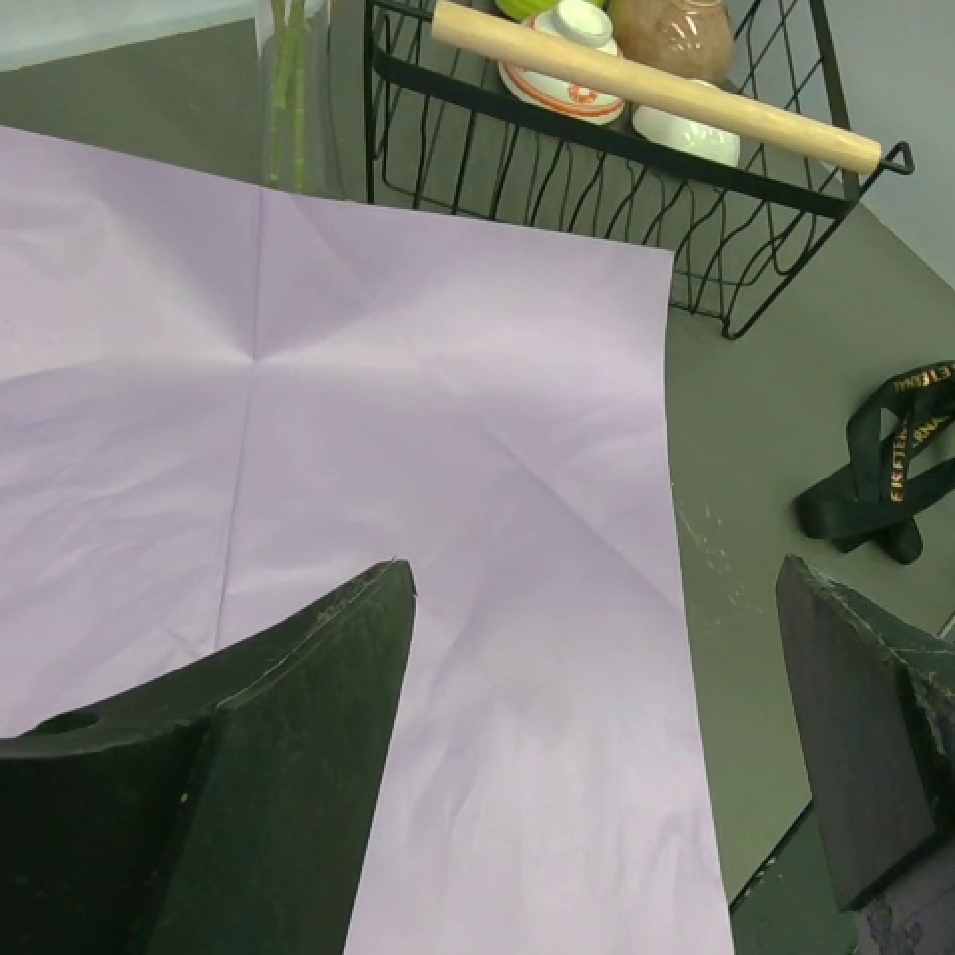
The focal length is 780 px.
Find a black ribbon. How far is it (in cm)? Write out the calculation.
Pixel: (866, 502)
Opposite edges: (849, 419), (946, 492)
Apparent size = sqrt((946 - 849)**2 + (492 - 419)**2) = 121 px
Real size ~ 9.2 cm
Depth = focal length * real size / apparent size = 780 * 9.2 / 121 = 59.3 cm
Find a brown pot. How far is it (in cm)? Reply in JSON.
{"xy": [681, 38], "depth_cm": 69.5}
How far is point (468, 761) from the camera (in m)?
0.41
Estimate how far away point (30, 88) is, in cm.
52.7
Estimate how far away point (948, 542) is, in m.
0.58
